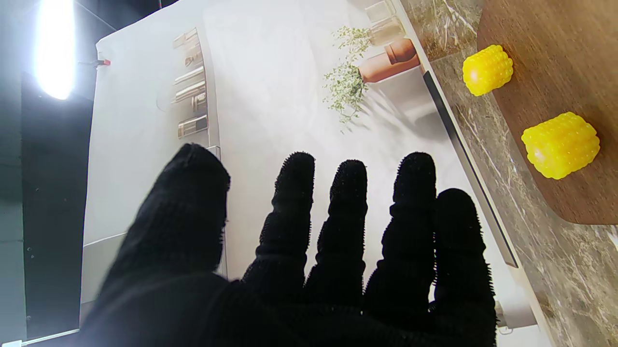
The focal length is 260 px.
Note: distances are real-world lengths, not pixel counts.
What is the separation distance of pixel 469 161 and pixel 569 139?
0.34 metres

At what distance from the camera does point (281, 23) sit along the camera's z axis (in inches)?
34.92

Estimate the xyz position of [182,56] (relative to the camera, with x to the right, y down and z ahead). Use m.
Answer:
(-0.499, -0.465, 1.007)

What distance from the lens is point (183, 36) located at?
103.5 centimetres

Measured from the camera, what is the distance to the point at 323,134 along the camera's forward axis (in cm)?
73.2

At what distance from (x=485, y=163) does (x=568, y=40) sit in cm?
27.8

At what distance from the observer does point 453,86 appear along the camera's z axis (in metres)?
0.47

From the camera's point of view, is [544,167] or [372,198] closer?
[544,167]

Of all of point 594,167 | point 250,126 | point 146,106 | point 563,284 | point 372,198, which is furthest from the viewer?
point 146,106

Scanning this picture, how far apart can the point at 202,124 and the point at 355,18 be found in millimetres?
591

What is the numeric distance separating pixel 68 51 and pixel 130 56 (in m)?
1.10

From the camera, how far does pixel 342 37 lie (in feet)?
2.60

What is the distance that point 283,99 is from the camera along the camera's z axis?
0.81 metres

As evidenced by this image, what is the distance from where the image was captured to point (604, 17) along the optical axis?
161 millimetres

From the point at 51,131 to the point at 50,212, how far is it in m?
0.61

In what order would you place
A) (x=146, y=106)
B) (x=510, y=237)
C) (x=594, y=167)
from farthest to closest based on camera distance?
1. (x=146, y=106)
2. (x=510, y=237)
3. (x=594, y=167)

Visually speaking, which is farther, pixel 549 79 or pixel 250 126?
pixel 250 126

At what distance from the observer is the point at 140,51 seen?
1100mm

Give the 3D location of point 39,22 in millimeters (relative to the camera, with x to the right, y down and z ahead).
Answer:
(-1866, -1060, 1758)

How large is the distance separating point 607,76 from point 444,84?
345mm

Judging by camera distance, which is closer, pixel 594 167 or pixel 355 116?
pixel 594 167

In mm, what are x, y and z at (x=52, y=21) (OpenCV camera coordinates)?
(-1674, -1002, 1660)

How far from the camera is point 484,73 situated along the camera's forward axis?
275mm
